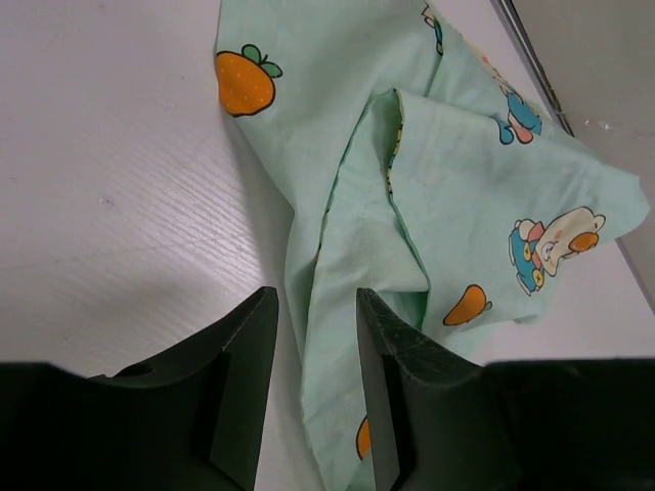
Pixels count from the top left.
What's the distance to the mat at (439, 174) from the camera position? The camera is 248 millimeters from the mat at (439, 174).
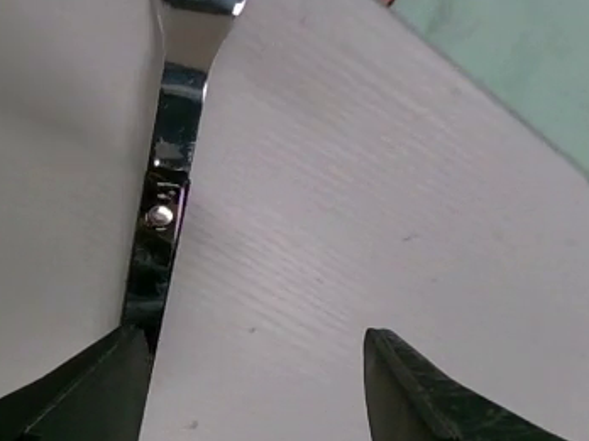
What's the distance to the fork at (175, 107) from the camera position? The camera is 174 millimeters from the fork at (175, 107).
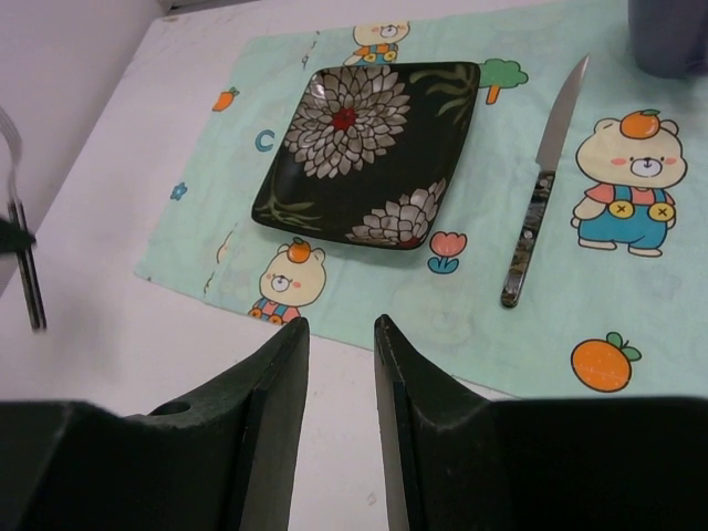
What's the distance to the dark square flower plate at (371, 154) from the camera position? The camera is 424 millimeters from the dark square flower plate at (371, 154).
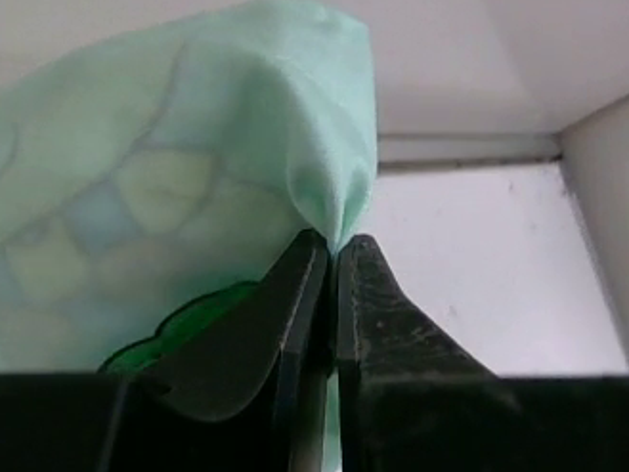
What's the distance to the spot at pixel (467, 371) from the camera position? The camera is 79 millimeters from the spot at pixel (467, 371).
